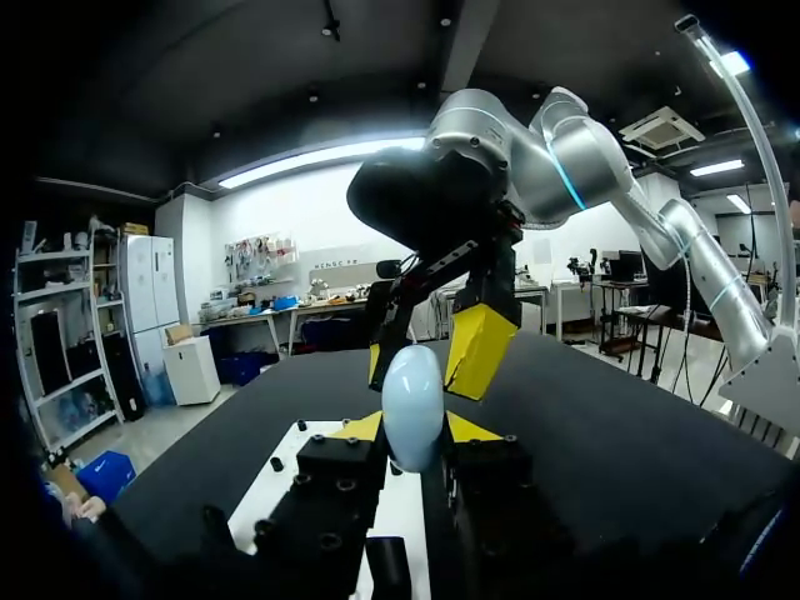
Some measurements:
The earbud case at pixel (413, 400) measures 2.4 cm across.
